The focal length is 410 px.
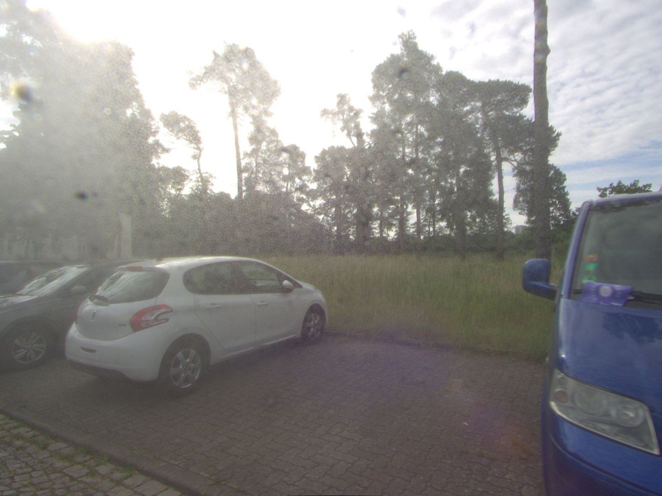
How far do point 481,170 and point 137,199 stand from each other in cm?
3262

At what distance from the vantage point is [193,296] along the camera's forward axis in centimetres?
470

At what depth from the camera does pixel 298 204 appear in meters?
57.4

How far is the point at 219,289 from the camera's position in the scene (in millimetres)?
5091

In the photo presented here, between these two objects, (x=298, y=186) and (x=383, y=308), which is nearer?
(x=383, y=308)

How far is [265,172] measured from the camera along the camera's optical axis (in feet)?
201

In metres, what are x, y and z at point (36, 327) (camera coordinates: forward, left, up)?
(5.77, 4.20, -1.09)

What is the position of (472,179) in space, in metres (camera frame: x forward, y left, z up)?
(48.10, -16.76, 7.76)

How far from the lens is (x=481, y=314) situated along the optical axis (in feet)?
24.2

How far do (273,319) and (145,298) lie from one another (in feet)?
6.17

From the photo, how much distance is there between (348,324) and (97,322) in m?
4.18

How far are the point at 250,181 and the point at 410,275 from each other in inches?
2127

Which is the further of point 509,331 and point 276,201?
point 276,201

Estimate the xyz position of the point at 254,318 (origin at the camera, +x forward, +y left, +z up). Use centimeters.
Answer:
(539, 101, -90)

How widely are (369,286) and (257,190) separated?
57601 mm

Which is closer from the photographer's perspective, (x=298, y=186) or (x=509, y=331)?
(x=509, y=331)

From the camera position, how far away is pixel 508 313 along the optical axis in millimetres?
7510

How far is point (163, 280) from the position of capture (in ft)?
15.1

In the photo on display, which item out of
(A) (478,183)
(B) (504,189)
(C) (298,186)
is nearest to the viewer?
(B) (504,189)

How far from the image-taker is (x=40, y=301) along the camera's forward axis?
5871 mm

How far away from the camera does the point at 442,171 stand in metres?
47.4

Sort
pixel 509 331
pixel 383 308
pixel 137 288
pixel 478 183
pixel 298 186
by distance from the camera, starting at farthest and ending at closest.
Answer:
pixel 298 186
pixel 478 183
pixel 383 308
pixel 509 331
pixel 137 288

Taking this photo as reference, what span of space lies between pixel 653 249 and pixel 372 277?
852 centimetres
